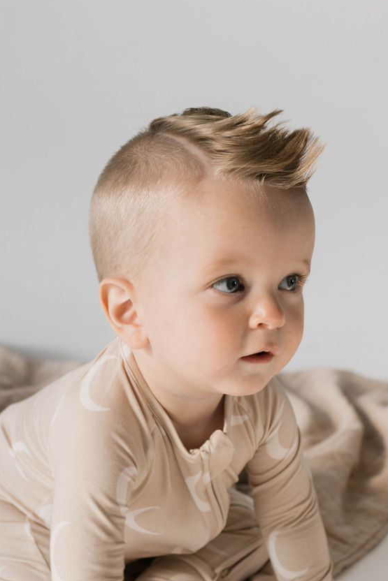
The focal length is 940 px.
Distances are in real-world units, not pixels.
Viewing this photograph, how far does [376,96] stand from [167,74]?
16.5 inches

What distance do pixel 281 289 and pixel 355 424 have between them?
28.5 inches

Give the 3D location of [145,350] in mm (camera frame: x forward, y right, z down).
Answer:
(919, -47, 59)

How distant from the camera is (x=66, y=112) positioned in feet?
6.41

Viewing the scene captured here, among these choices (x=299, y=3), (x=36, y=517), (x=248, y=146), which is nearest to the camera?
(x=248, y=146)

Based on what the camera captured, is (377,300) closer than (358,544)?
No

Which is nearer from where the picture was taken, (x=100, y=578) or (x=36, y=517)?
(x=100, y=578)

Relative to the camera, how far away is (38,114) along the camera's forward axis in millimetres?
1960

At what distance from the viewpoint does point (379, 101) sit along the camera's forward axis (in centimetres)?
190

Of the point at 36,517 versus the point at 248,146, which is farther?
the point at 36,517

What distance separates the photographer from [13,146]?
198 cm

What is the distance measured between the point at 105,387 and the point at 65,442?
7 cm

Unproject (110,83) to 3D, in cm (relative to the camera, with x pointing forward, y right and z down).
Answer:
(194, -17, -42)

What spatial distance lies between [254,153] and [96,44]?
119 centimetres

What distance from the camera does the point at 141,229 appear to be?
34.2 inches

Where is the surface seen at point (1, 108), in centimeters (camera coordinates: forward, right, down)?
(196, -40, -38)

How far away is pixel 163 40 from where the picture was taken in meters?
1.92

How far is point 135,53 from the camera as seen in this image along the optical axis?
1928 mm

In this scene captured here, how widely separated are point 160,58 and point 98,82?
135 millimetres

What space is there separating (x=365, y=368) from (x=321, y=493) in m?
0.66

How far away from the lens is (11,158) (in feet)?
6.51

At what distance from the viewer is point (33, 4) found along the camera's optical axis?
6.32 ft

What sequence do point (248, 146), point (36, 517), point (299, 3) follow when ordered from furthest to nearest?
point (299, 3) > point (36, 517) > point (248, 146)
